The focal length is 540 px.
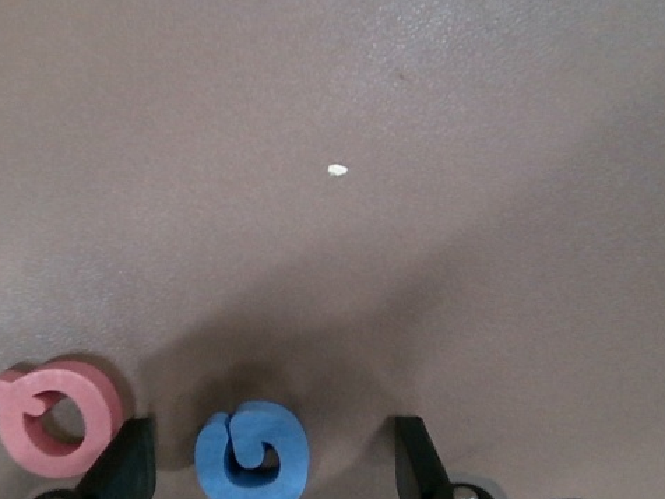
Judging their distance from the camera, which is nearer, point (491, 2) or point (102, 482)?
point (102, 482)

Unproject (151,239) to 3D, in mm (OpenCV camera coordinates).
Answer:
(-50, -3, 146)

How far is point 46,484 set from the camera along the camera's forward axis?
6.05 inches

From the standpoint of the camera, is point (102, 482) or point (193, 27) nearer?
point (102, 482)

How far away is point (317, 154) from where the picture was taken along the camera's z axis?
0.472ft

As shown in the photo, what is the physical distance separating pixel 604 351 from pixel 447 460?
5.2cm

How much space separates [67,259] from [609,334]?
0.150 metres

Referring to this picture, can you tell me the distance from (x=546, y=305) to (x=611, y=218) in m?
0.028

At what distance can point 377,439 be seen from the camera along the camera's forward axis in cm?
15.3

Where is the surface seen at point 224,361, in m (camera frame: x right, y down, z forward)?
(-0.030, 0.031, 0.150)

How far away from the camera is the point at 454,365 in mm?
150

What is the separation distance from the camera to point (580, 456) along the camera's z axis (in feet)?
0.503

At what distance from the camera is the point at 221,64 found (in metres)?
0.141

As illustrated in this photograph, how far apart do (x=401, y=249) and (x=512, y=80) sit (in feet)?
0.173

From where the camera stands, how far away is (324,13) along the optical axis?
0.140 metres

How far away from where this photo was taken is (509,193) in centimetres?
14.5

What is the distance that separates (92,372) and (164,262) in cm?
3.6

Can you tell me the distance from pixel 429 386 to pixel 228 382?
0.056 meters

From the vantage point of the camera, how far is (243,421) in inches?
5.43

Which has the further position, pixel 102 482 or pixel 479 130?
pixel 479 130

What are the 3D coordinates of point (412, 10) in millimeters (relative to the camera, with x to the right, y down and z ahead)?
(21, -62, 140)
